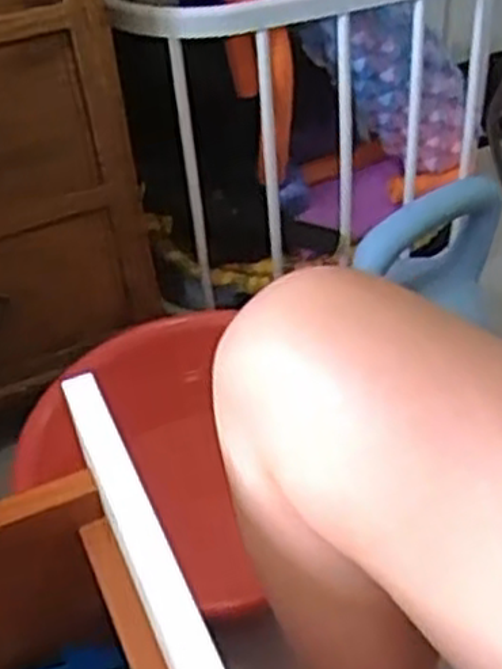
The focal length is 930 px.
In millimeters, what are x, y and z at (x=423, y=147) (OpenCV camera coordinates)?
(198, -214, 1055)

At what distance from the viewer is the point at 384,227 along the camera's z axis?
0.855 meters

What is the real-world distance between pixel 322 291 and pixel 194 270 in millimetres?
556

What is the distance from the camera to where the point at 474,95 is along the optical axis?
103.2 centimetres

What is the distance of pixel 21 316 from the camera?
37.30 inches

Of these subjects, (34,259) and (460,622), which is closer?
(460,622)

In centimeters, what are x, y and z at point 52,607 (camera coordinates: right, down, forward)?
(-13.6, 18.7, 65.4)

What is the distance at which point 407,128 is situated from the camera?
996 millimetres

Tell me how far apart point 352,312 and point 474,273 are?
20.81 inches

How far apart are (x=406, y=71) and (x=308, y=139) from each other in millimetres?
149

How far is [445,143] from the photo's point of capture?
1064 mm

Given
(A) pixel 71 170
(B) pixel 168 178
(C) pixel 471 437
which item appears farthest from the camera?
(B) pixel 168 178

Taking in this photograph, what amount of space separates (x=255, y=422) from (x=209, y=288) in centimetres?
56.8

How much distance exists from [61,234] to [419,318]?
486 millimetres

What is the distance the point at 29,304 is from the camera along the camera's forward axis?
37.10 inches

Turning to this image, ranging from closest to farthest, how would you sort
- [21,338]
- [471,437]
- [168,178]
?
[471,437], [21,338], [168,178]

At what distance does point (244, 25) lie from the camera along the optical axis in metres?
0.836

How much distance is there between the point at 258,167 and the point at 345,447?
1.874ft

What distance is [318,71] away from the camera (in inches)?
38.35

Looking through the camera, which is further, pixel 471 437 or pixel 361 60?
pixel 361 60

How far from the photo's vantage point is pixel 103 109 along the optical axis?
845 millimetres

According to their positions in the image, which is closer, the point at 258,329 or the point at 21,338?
the point at 258,329

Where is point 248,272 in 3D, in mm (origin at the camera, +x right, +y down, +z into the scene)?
(-2, -71, 1065)
